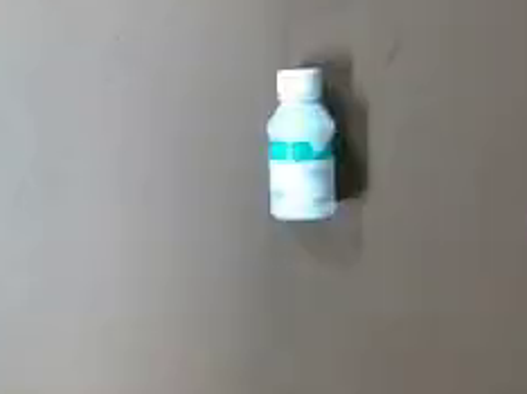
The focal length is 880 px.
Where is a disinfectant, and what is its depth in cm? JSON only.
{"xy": [300, 129], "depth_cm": 57.9}
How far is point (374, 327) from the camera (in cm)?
64.6
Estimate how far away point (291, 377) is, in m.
0.654
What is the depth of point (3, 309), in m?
0.648
